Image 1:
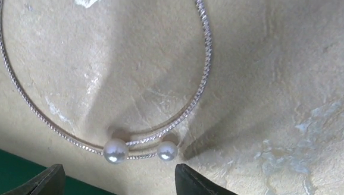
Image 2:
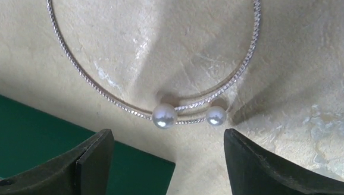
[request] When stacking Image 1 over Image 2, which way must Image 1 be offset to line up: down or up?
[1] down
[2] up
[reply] [2]
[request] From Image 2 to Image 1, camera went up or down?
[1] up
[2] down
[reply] [1]
